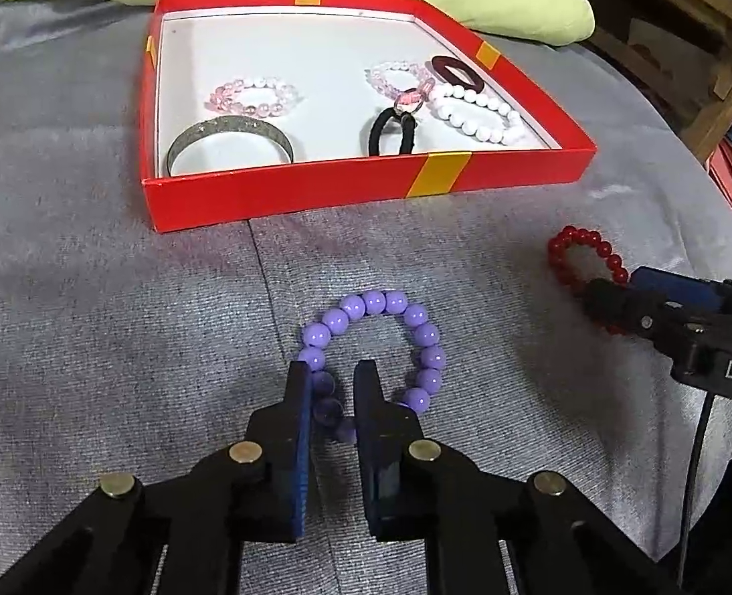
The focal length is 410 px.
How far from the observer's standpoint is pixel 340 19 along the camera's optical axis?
1.049 ft

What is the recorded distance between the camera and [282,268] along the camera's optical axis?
0.532ft

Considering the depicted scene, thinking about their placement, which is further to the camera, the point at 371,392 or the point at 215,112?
the point at 215,112

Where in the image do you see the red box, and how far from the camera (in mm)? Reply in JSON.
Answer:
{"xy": [299, 200], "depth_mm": 175}

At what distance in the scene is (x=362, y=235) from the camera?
181mm

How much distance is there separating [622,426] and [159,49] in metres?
0.364

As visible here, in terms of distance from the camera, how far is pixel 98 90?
0.685 feet

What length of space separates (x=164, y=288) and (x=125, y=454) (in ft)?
0.214

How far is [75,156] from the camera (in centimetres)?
17.2

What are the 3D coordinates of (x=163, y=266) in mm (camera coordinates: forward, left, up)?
(150, 81, 12)

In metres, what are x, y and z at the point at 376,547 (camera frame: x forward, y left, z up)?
(0.117, -0.005, -0.082)

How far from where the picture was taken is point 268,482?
0.243 ft

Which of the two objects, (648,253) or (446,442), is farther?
(648,253)

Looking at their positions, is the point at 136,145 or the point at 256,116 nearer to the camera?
the point at 136,145

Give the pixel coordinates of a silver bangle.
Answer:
(230,138)

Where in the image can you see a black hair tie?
(389, 136)

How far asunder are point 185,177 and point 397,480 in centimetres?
12.8

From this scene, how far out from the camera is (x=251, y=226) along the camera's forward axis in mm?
170

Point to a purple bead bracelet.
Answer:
(373, 305)

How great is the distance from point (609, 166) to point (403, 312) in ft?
0.838

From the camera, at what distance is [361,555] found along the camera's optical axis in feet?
0.377
